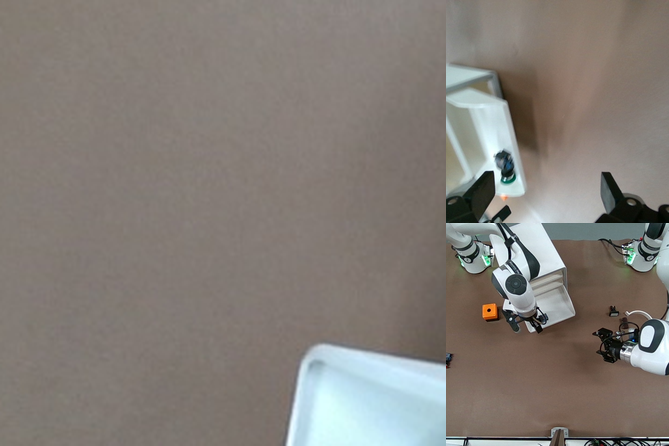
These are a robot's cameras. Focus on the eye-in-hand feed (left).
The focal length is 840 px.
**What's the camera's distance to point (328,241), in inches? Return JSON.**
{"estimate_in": 11.2}

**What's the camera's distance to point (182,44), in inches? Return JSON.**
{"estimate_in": 11.3}

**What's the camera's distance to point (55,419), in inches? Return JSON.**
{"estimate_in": 11.9}

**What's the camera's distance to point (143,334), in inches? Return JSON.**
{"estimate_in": 11.7}

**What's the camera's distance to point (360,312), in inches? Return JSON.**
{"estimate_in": 11.2}

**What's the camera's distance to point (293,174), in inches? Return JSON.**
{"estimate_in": 11.3}

